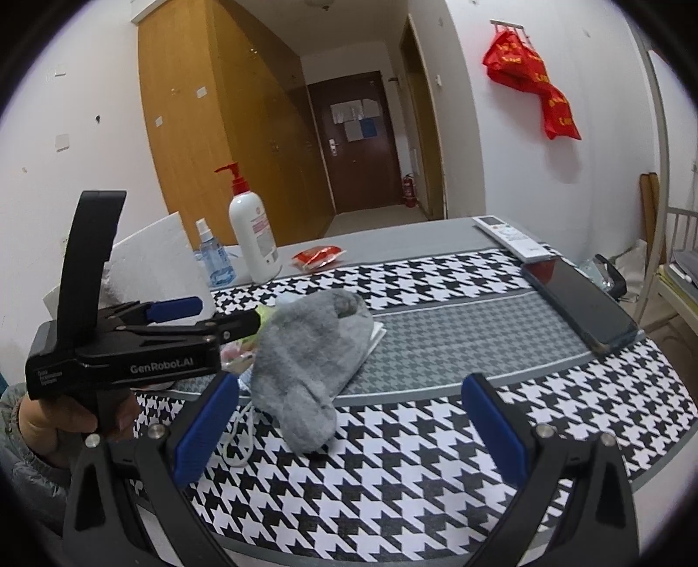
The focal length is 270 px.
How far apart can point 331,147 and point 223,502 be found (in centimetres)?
393.3

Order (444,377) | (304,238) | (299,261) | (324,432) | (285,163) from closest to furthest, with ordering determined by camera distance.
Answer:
(324,432) < (444,377) < (299,261) < (285,163) < (304,238)

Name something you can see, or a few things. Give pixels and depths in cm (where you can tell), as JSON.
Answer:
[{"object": "phone", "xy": [580, 301]}, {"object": "grey sock", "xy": [314, 358], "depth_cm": 20.1}, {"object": "spray bottle", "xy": [214, 262], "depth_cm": 44.2}]

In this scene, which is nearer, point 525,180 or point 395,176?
point 525,180

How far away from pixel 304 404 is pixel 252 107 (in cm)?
199.3

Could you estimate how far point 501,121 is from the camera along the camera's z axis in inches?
35.65

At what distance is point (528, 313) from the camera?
0.229 m

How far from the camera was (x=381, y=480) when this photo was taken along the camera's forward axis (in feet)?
0.444

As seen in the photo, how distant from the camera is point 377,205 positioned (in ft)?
12.349

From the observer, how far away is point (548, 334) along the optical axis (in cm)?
19.8

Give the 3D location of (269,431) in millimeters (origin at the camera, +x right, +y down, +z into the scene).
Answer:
(-61, 104, 182)

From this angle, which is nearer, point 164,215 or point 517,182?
point 517,182

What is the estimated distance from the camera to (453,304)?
273 mm

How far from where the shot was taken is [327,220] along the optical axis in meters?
3.356

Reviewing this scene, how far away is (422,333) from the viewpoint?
0.244m

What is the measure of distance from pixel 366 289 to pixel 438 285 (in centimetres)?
9.0

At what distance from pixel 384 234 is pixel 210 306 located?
1.083ft

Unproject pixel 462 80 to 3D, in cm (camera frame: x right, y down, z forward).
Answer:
(55.8, -106.5, 90.4)
